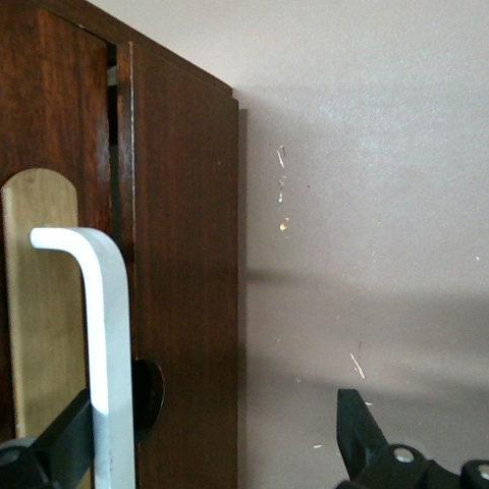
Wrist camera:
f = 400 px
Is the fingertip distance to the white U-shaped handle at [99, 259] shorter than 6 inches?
Yes.
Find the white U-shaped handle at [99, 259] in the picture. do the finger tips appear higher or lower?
Lower.
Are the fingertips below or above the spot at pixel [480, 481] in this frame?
Above.
